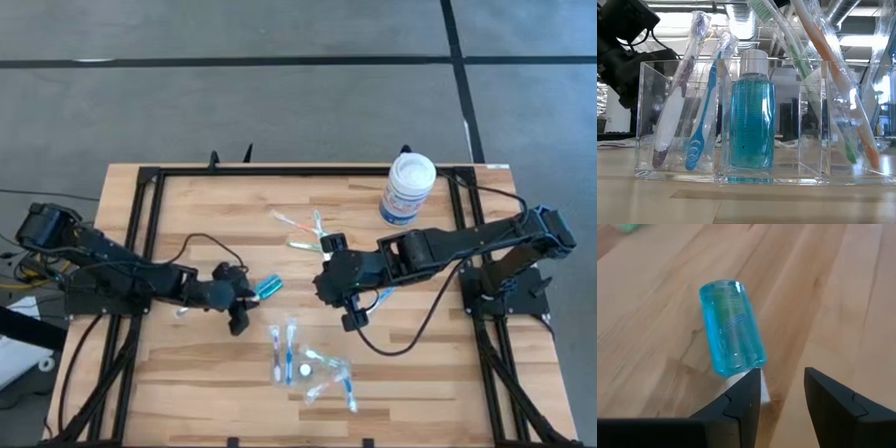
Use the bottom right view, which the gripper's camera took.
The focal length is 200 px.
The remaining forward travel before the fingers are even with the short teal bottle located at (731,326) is three centimetres.
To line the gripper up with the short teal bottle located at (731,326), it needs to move three centimetres to the left.
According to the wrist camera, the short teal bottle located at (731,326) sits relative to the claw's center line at two centimetres up.
